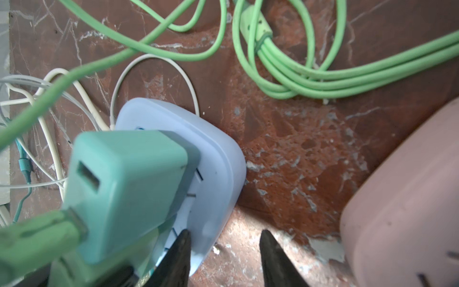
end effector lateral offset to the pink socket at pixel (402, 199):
6.3 cm right.
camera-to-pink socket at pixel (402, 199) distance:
5.6 cm.
